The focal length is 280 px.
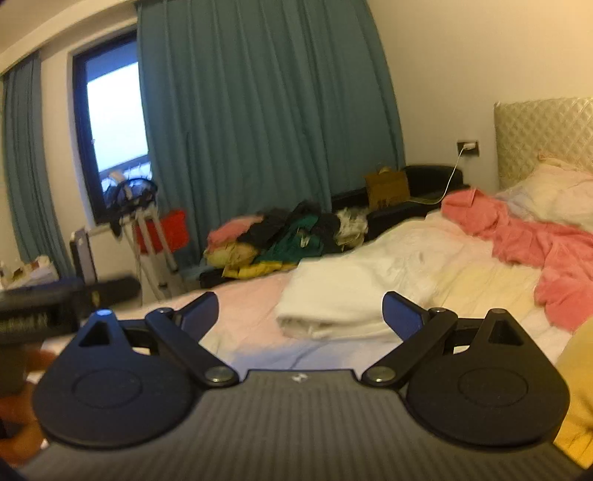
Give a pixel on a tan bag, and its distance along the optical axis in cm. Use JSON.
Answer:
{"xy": [389, 188], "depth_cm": 153.8}

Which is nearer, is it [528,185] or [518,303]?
[518,303]

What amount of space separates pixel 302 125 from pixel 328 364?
1538 mm

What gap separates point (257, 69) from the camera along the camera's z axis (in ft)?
5.043

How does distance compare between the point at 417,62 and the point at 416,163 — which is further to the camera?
the point at 416,163

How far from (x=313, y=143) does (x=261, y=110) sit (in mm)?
393

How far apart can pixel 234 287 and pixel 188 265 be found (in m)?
1.045

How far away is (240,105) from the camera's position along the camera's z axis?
158.6 cm

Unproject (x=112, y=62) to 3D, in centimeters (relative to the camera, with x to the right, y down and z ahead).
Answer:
(-147.2, -132.0, 145.9)

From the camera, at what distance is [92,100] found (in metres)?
1.508

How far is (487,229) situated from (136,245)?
151.1 cm

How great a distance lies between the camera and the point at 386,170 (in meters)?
1.639

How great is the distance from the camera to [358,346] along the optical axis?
0.483 m

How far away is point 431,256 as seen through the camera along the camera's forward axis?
2.278ft

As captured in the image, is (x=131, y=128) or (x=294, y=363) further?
(x=131, y=128)

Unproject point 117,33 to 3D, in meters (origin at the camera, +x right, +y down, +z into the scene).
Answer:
(-1.418, -1.527, 1.329)

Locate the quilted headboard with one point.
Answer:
(545, 140)

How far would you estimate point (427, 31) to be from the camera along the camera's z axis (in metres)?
1.245

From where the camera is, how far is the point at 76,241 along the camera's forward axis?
3.188 ft
